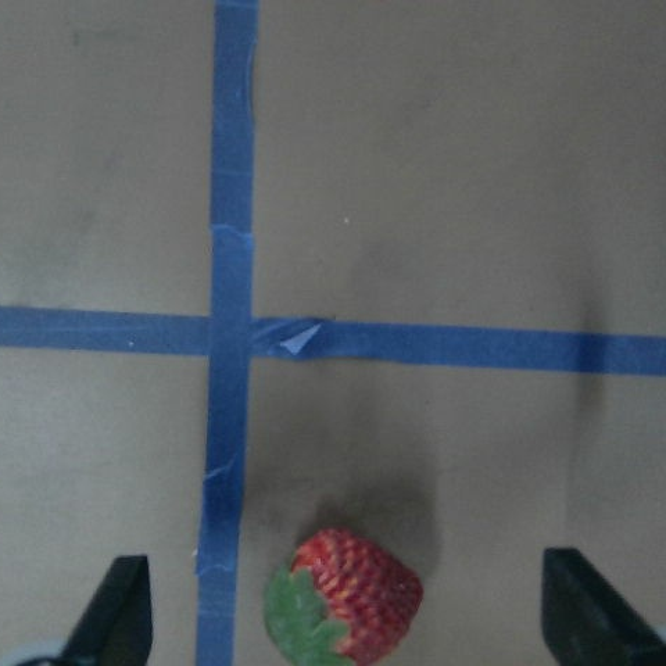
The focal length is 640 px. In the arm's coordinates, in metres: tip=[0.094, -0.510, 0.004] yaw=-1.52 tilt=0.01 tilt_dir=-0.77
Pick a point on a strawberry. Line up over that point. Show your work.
Strawberry: at (344, 594)
Where the gripper would land: (342, 567)
Error right in the image ≈ 0.000 m
Error up in the image ≈ 0.000 m
Image right, in the arm's axes = (cos(yaw), sin(yaw)) = (cos(-1.52), sin(-1.52)) = (0.051, -0.999)
Image up, in the arm's axes = (-sin(yaw), cos(yaw)) = (0.999, 0.051)
Move = error right × image right + error up × image up = 0.000 × (0.051, -0.999) + 0.000 × (0.999, 0.051) = (0.000, 0.000) m
Goal = tip + move = (0.094, -0.510) + (0.000, 0.000) = (0.094, -0.510) m
Distance to move = √(0.000² + 0.000²) = 0.000 m
Already lined up (within 0.02 m)? 0.000 < 0.02, so yes
